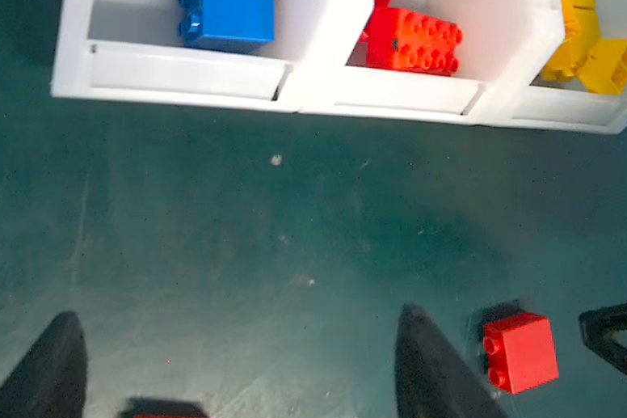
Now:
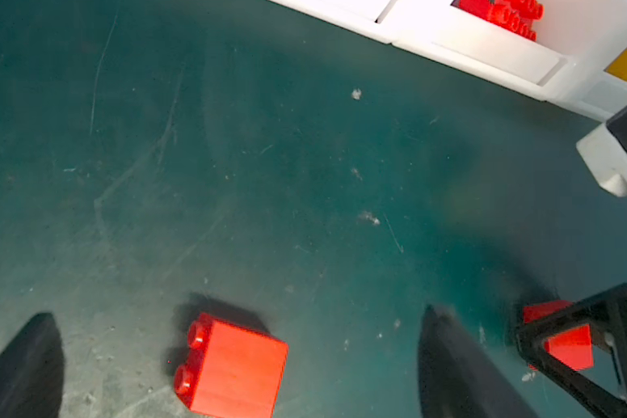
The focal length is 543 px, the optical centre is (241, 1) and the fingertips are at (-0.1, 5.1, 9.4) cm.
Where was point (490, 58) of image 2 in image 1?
[403, 102]
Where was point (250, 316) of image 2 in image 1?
[187, 407]
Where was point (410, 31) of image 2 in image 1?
[310, 99]
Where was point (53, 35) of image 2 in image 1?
out of view
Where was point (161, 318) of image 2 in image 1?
out of view
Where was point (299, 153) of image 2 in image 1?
[220, 234]
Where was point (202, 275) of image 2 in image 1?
[132, 378]
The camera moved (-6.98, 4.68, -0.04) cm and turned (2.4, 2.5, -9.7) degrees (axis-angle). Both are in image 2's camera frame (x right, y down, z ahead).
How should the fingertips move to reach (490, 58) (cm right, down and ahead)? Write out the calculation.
Match in image 1: (403, 102)
Lens distortion: small
With the camera's turn undone = (403, 102) rotated by (-2.4, -2.5, 9.7) degrees = (358, 148)
Disparity in x = 358 - 490 = -132 px
Pixels from centre = 358 - 241 = 117 px
Depth = (focal length * move right - pixels from centre * move ahead) / disparity = (543 * (-6.98) - 117 * (-0.04)) / (-132) = (-3790.14 - (-4.68)) / (-132) = -3785.46 / (-132) = 28.7 cm
Right of the camera ≈ 13.1 cm
Down from the camera ≈ 2.8 cm
From the fingertips = (right, down, depth) - fingertips = (13.1, 2.8, 28.7) - (-0.1, 5.1, 9.4) = (13.2, -2.3, 19.3) cm
Between the fingers? no
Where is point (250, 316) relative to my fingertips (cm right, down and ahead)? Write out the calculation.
Match in image 1: (187, 407)
Lens distortion: small
With the camera's turn undone = (187, 407) rotated by (-2.4, -2.5, 9.7) degrees = (88, 429)
Disparity in x = 88 - 250 = -162 px
Pixels from centre = 88 - 241 = -153 px
Depth = (focal length * move right - pixels from centre * move ahead) / disparity = (543 * (-6.98) - (-153) * (-0.04)) / (-162) = (-3790.14 - 6.12) / (-162) = -3796.26 / (-162) = 23.4 cm
Right of the camera ≈ 0.4 cm
Down from the camera ≈ 12.6 cm
From the fingertips = (right, down, depth) - fingertips = (0.4, 12.6, 23.4) - (-0.1, 5.1, 9.4) = (0.5, 7.5, 14.0) cm
Between the fingers? no
